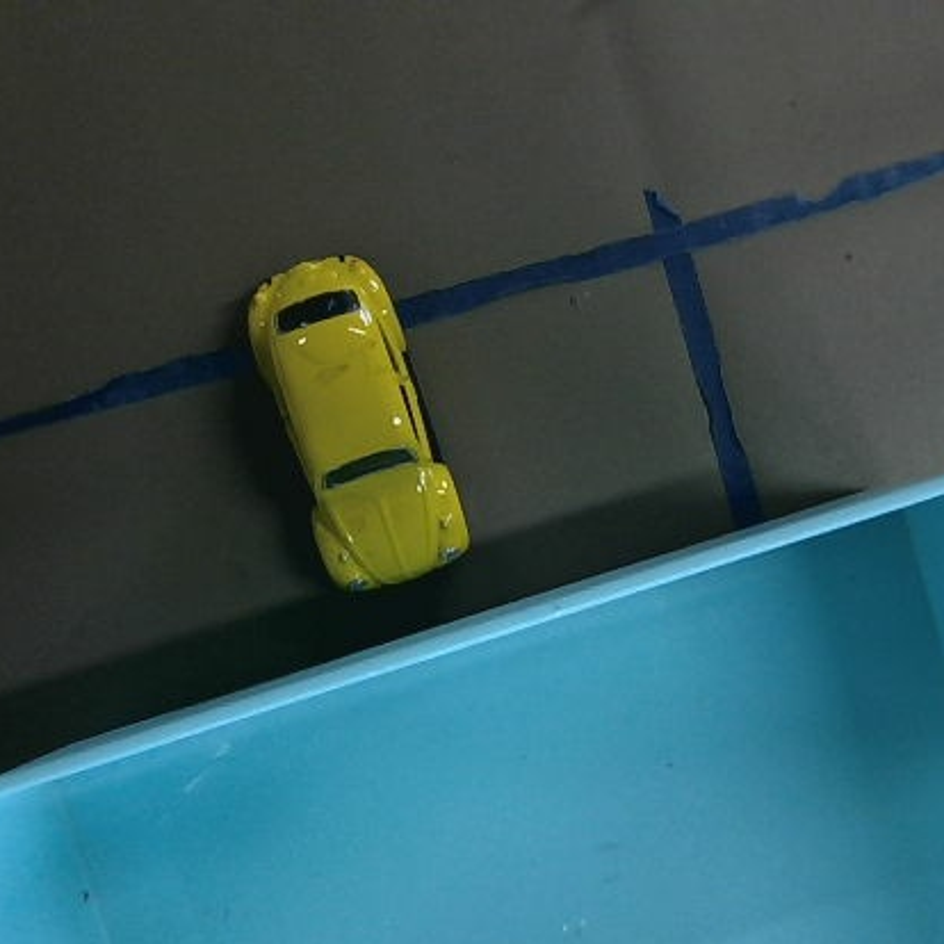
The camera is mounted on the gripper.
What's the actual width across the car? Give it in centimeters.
4.0 cm
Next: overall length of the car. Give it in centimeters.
10.5 cm
